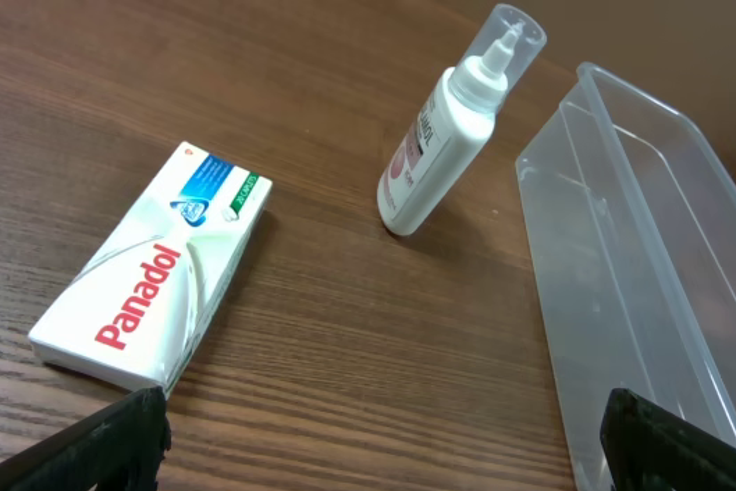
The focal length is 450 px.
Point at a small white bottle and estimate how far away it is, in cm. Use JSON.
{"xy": [450, 132], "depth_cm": 23.3}
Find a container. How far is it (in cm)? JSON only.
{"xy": [662, 277], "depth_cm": 22.9}
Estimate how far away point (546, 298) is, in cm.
32.2
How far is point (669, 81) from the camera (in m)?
0.623
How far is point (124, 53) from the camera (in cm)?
28.7
